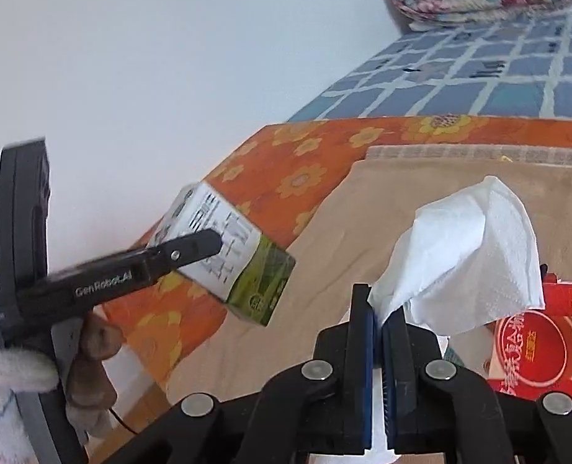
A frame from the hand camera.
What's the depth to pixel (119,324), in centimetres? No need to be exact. About 66 centimetres.
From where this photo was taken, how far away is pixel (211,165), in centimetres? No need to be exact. 101 centimetres.
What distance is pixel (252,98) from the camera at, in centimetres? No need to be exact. Somewhere near 105 centimetres.
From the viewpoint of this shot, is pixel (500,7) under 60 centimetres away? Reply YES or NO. NO
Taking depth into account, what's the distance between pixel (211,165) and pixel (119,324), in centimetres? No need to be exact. Around 51 centimetres, point to point.
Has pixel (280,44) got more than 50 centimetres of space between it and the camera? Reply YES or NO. YES
